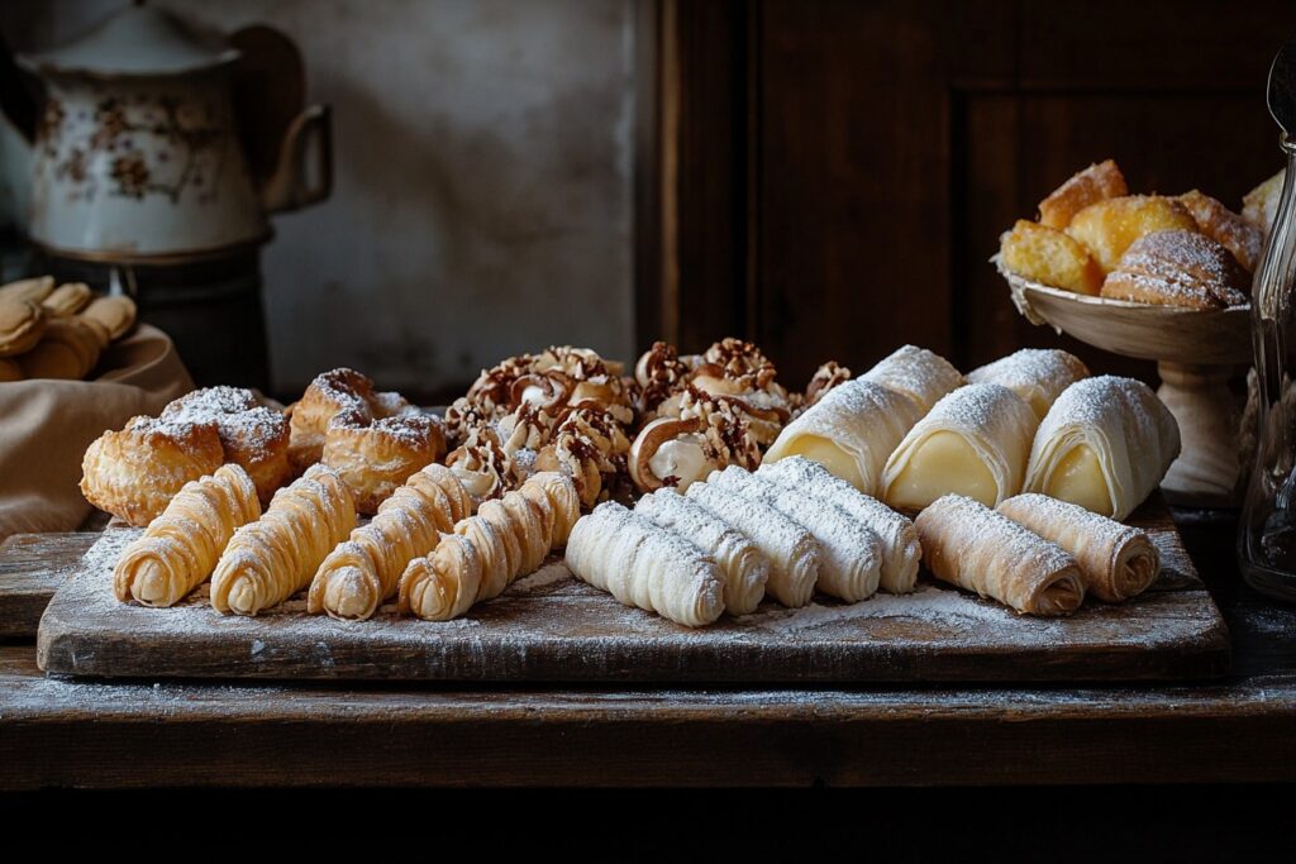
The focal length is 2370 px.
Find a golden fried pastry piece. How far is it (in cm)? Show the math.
Position in the image: (282, 544)
Opposite edges: (219, 611), (342, 483)
Size in the image = sqrt((342 - 219)^2 + (611 - 483)^2) = 178 px
Physical size ≈ 9.6 cm
Distance from the camera = focal length * physical size / size in the image = 2370 * 9.6 / 178 = 127.8 cm
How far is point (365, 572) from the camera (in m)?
1.258
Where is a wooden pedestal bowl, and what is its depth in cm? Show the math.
Position in the image: (1178, 366)
Opposite edges: (996, 259), (1238, 475)
Size in the image = sqrt((1238 - 996)^2 + (475 - 259)^2) = 324 px
Physical size ≈ 20.4 cm
Distance from the camera = focal length * physical size / size in the image = 2370 * 20.4 / 324 = 149.2 cm
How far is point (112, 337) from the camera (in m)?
1.738
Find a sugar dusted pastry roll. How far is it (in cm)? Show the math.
Position in the image: (997, 557)
Opposite edges: (918, 518), (1082, 600)
Size in the image = sqrt((1082 - 918)^2 + (600 - 518)^2) = 183 px
Physical size ≈ 9.9 cm
Distance from the camera = focal length * physical size / size in the image = 2370 * 9.9 / 183 = 128.2 cm
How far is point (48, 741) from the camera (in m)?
1.208
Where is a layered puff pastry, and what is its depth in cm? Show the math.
Position in the image: (1102, 445)
Opposite edges: (1024, 490), (1170, 411)
Size in the image = sqrt((1170 - 1024)^2 + (490 - 411)^2) = 166 px
Physical size ≈ 9.7 cm
Distance from the camera = focal length * physical size / size in the image = 2370 * 9.7 / 166 = 138.5 cm
